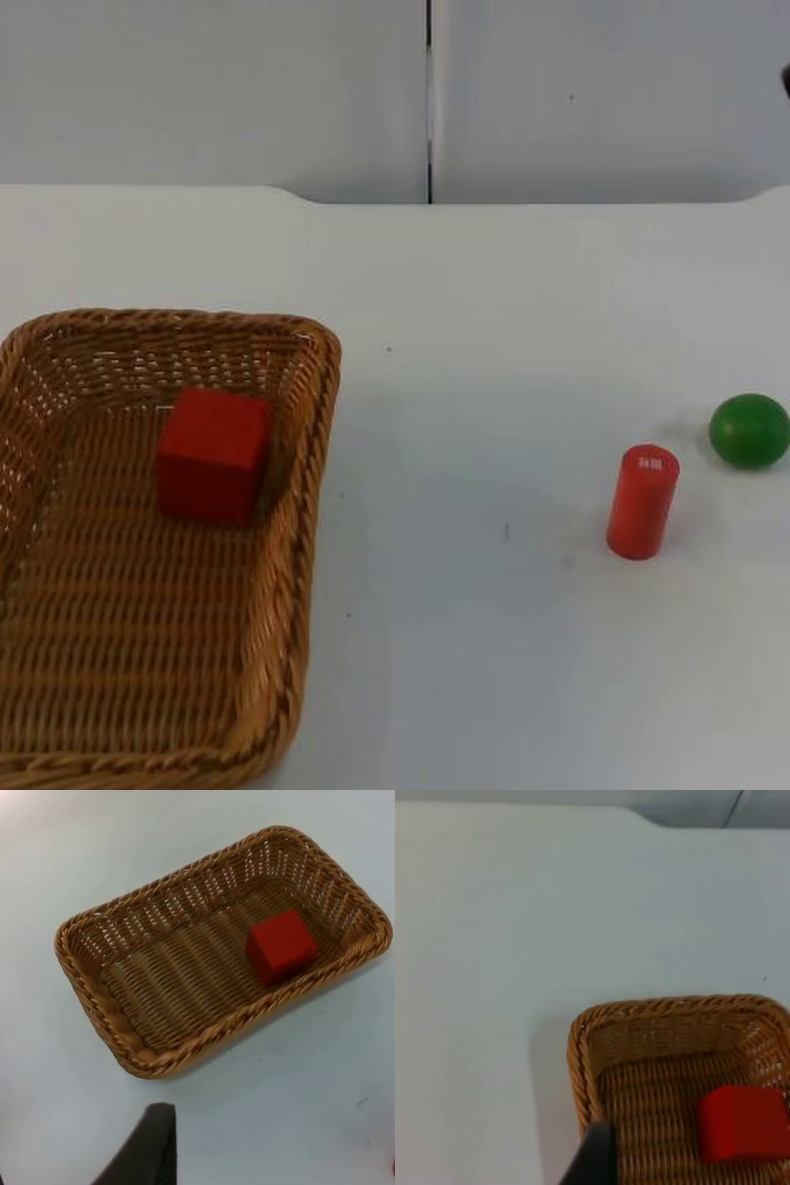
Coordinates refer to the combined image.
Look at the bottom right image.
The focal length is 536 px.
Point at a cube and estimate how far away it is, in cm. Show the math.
Position in the image: (745, 1124)
Opposite edges: (746, 1086), (746, 1163)
Apparent size = 1163 − 1086 = 77 px
True size ≈ 6.0 cm
Depth = focal length × true size ÷ apparent size = 536 × 6.0 ÷ 77 = 41.8 cm
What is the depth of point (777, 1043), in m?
0.46
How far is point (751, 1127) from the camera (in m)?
0.40
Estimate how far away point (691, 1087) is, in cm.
46.7
